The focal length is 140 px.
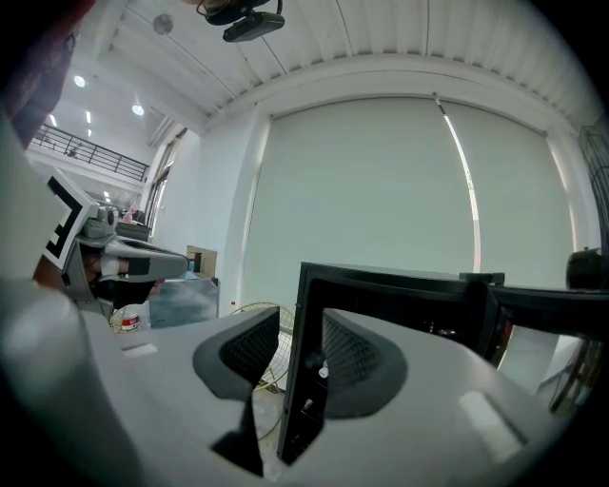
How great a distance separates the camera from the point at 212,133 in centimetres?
156.7

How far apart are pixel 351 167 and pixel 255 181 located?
885mm

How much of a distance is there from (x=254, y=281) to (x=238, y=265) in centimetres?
19.4

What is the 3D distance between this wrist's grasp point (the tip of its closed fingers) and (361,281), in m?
0.209

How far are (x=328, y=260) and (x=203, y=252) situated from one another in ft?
3.569

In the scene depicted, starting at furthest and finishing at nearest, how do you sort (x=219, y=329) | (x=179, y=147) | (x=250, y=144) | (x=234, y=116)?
(x=179, y=147) → (x=234, y=116) → (x=250, y=144) → (x=219, y=329)

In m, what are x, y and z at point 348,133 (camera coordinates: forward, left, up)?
(0.969, -0.392, 0.878)

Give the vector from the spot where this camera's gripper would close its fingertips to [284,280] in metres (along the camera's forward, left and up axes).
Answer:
(0.954, 0.110, -0.238)

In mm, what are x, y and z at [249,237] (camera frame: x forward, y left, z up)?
(1247, 455, 40)

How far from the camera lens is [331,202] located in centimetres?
97.7

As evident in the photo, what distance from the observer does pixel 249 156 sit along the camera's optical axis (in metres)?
1.209

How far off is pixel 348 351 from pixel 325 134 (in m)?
1.401

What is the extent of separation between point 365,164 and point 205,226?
58.30 inches

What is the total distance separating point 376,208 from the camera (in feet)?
2.783

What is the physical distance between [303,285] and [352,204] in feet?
2.479

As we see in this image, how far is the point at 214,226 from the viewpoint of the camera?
116.2 centimetres

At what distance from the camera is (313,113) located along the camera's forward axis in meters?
1.133

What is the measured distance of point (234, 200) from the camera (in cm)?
112.0

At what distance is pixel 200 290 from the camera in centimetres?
88.6

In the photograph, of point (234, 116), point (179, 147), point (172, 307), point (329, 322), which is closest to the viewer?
point (329, 322)

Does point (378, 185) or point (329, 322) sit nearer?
point (329, 322)

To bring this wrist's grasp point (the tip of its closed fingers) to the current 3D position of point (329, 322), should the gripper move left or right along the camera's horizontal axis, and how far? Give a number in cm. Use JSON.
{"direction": "right", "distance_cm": 2.9}

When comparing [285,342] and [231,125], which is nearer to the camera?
[285,342]

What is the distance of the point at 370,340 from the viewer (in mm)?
63

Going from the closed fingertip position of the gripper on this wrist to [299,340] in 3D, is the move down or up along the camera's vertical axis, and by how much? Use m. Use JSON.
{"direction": "down", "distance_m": 0.213}

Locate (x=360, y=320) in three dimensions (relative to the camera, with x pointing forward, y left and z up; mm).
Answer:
(85, -40, -52)

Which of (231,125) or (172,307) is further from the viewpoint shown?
(231,125)
